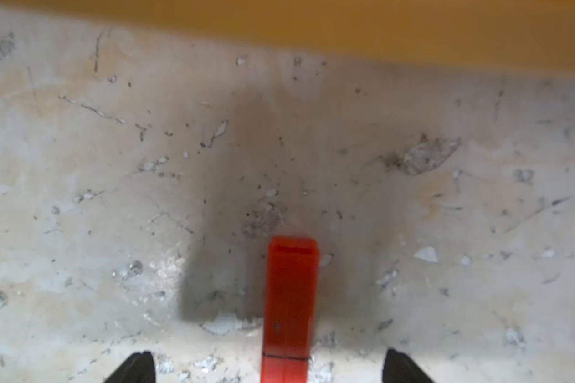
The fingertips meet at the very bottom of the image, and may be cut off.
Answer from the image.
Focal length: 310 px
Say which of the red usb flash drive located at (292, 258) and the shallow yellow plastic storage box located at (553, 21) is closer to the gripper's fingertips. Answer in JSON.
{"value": "red usb flash drive"}
